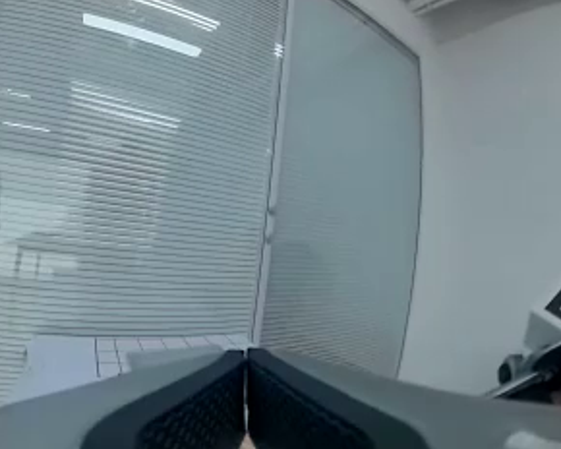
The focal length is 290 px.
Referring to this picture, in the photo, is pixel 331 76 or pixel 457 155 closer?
pixel 331 76

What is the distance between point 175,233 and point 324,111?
819mm

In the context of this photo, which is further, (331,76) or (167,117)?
(331,76)

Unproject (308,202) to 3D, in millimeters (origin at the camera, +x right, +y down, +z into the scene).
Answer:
(114, -90, 1181)

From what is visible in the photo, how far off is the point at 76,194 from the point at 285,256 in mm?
754

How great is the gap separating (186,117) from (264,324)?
0.798 meters

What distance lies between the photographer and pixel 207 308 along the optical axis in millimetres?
963

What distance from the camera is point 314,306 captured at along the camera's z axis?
121.6 centimetres

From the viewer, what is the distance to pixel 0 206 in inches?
23.75

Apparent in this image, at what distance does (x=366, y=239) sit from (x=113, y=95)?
121.3 cm

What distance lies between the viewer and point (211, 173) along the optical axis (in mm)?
958

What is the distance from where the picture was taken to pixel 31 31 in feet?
1.960

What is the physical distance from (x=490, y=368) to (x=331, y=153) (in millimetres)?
1404

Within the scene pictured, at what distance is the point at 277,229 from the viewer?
3.612 feet

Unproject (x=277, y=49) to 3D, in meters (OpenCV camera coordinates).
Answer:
(-0.003, -0.724, 1.092)

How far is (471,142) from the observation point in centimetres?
158.9

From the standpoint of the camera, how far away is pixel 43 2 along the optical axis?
0.600 meters

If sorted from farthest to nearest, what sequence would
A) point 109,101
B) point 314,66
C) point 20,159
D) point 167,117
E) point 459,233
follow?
1. point 459,233
2. point 314,66
3. point 167,117
4. point 109,101
5. point 20,159

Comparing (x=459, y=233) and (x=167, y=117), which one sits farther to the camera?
(x=459, y=233)

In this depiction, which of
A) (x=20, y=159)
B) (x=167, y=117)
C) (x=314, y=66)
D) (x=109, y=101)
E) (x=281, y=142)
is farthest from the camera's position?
(x=314, y=66)

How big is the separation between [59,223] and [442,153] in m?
2.006

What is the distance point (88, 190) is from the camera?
74.1cm

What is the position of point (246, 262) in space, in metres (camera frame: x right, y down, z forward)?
(-0.121, 0.137, 1.043)
